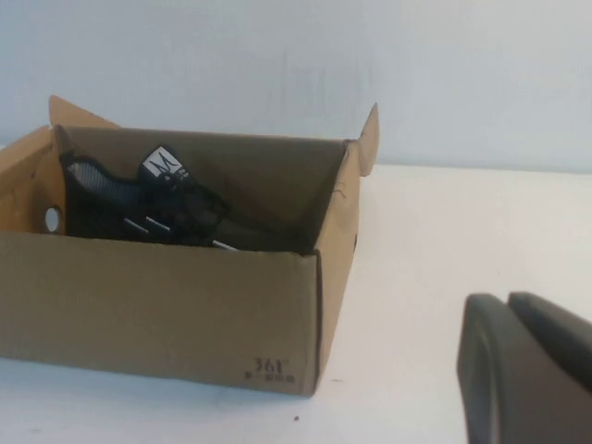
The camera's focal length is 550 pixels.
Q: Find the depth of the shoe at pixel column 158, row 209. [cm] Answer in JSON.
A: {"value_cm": 51.3}
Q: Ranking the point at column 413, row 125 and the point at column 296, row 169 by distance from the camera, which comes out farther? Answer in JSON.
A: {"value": "point at column 413, row 125"}
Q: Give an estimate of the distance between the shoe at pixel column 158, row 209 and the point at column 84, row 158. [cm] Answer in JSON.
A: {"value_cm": 10.0}
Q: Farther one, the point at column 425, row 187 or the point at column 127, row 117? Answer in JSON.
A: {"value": "point at column 127, row 117"}
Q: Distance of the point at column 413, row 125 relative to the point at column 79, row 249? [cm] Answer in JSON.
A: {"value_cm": 51.9}
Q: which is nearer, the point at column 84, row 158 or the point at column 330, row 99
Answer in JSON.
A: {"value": "point at column 84, row 158"}
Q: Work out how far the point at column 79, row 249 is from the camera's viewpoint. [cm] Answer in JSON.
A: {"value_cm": 37.8}
